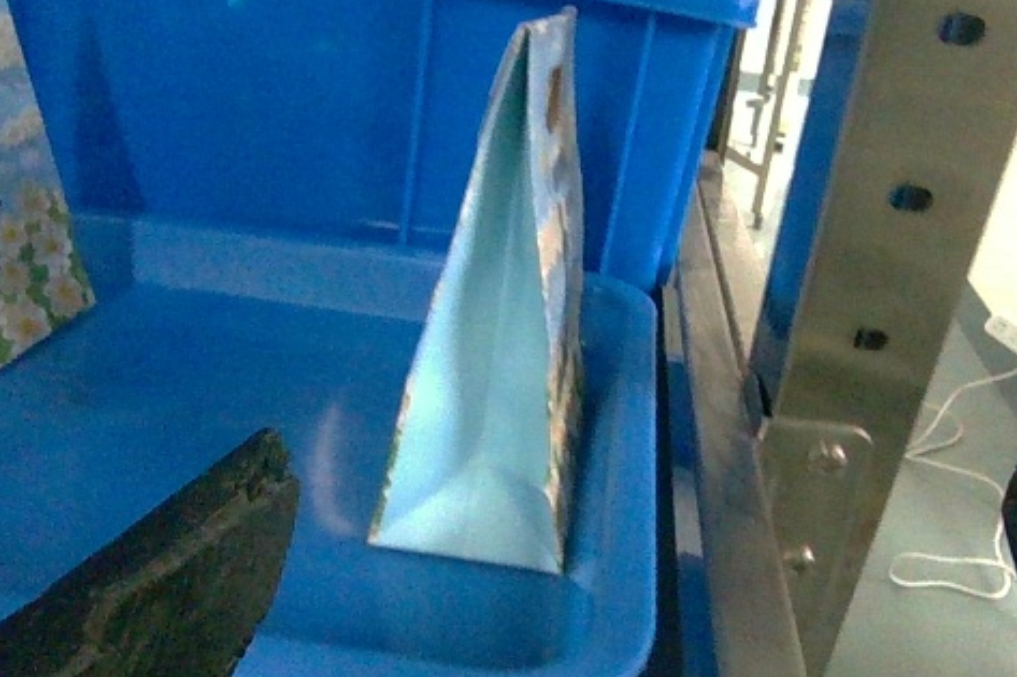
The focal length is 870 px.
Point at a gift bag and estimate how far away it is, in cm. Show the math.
Pixel: (482, 461)
Opposite edges: (465, 558), (549, 17)
Size in the image = √((549 - 465)² + (558 - 17)²) = 547 px
True size ≈ 16.0 cm
Depth = focal length × true size / size in the image = 870 × 16.0 / 547 = 25.4 cm
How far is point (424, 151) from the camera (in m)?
0.403
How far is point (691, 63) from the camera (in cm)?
38.9
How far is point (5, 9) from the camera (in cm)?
32.7
